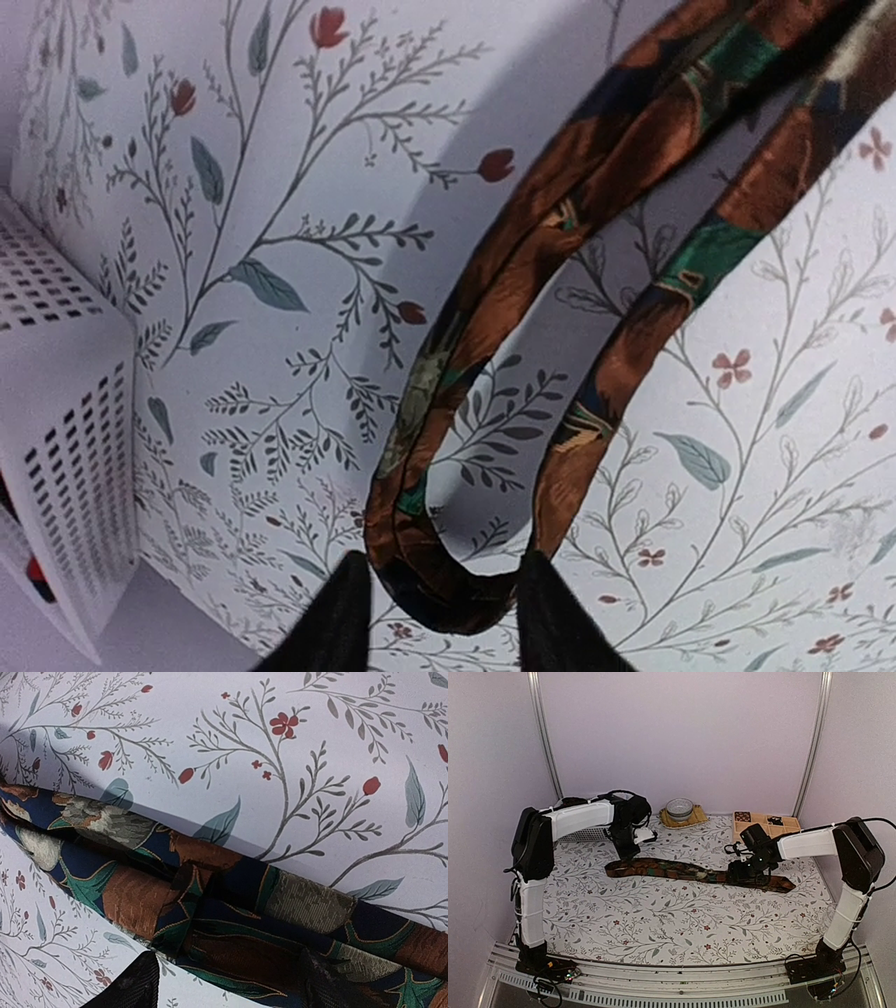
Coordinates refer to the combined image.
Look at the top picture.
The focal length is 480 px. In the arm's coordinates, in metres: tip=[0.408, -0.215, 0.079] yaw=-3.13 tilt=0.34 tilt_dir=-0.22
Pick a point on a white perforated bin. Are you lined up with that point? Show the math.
White perforated bin: pixel (55, 421)
Where the gripper would land: (517, 404)
Offset right in the picture ≈ -0.176 m
Offset up in the picture ≈ -0.008 m
Picture right, in the arm's axes = (cos(yaw), sin(yaw)) = (cos(-3.13), sin(-3.13)) = (-1.000, -0.012)
Picture up, in the arm's axes = (-sin(yaw), cos(yaw)) = (0.012, -1.000)
Move = offset right × picture right + offset up × picture up = -0.176 × (-1.000, -0.012) + (-0.008) × (0.012, -1.000) = (0.176, 0.010) m
New position = tip + move = (0.408, -0.215) + (0.176, 0.010) = (0.584, -0.205) m
Distance to move = √(0.176² + 0.010²) = 0.176 m
Lined up (within 0.02 m)? 0.176 ≥ 0.02, so no
